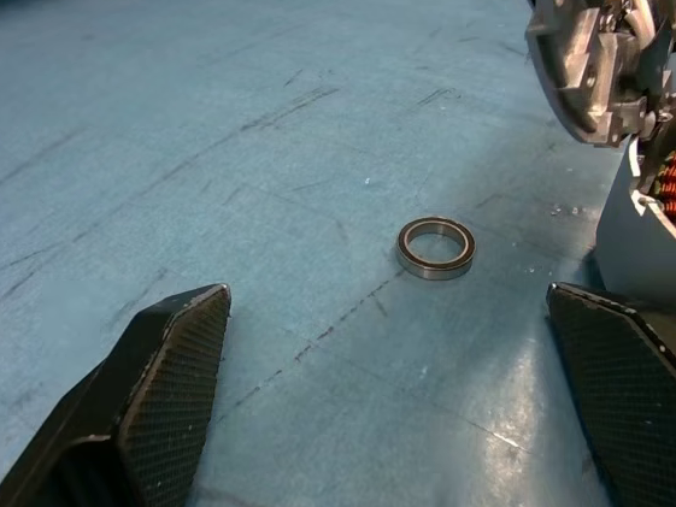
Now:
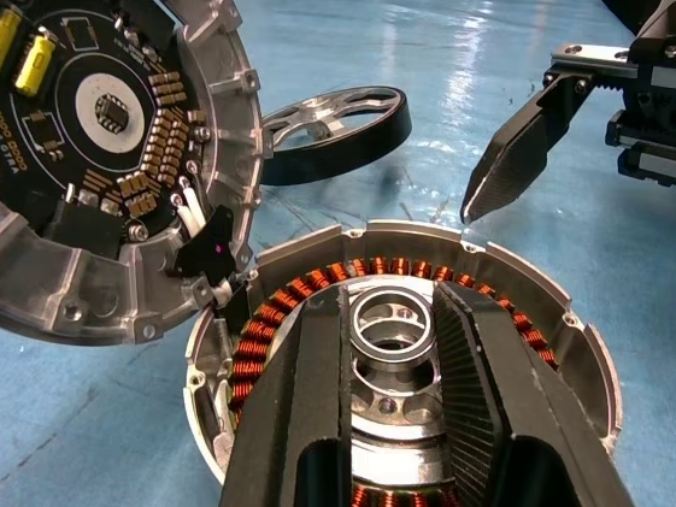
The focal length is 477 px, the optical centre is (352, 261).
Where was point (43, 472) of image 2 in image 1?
[415, 288]
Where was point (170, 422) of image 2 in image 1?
[533, 268]
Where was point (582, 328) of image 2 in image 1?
out of view
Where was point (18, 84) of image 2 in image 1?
out of view
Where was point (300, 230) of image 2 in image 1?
hidden
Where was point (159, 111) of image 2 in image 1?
out of view
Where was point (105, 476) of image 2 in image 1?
[477, 304]
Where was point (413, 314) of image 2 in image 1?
out of view
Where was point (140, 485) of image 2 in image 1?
[517, 320]
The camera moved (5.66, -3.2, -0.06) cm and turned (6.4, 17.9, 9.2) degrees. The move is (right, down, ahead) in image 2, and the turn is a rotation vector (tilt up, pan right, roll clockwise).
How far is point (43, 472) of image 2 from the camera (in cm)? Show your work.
In image 1: (415, 288)
Lens distortion: small
With the camera's turn undone = (415, 288) rotated by (-6.4, -17.9, -9.2) degrees = (273, 344)
Disparity in x = 273 - 43 = 230 px
Pixels from centre = 273 - 352 = -79 px
Depth = (focal length × move right - pixels from centre × move ahead) / disparity = (477 × 5.66 - (-79) × (-0.06)) / 230 = (2699.82 - 4.74) / 230 = 2695.08 / 230 = 11.7 cm
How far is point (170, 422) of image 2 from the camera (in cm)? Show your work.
In image 1: (533, 268)
Lens distortion: small
With the camera's turn undone = (533, 268) rotated by (-6.4, -17.9, -9.2) degrees = (380, 304)
Disparity in x = 380 - 170 = 210 px
Pixels from centre = 380 - 352 = 28 px
Depth = (focal length × move right - pixels from centre × move ahead) / disparity = (477 × 5.66 - 28 × (-0.06)) / 210 = (2699.82 - (-1.68)) / 210 = 2701.5 / 210 = 12.9 cm
